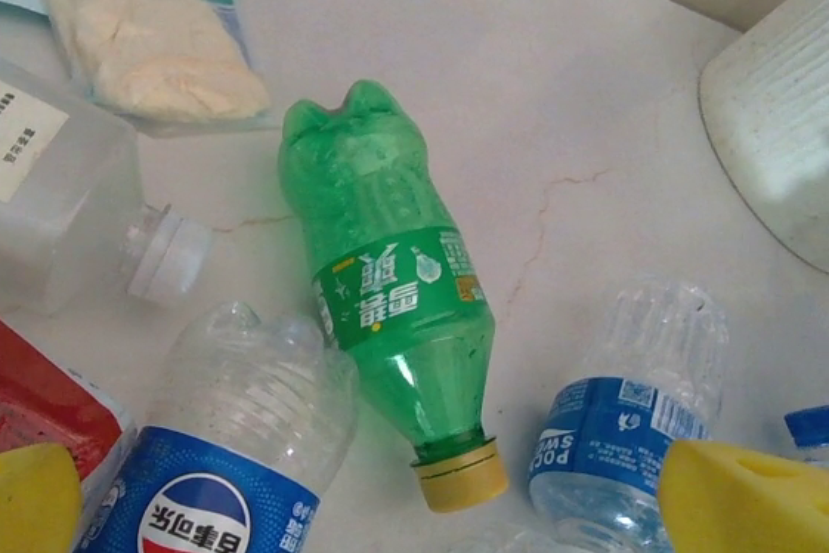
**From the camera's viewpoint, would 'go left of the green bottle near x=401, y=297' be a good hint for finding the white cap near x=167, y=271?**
yes

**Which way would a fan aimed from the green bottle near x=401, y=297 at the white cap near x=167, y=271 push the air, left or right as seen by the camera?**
left

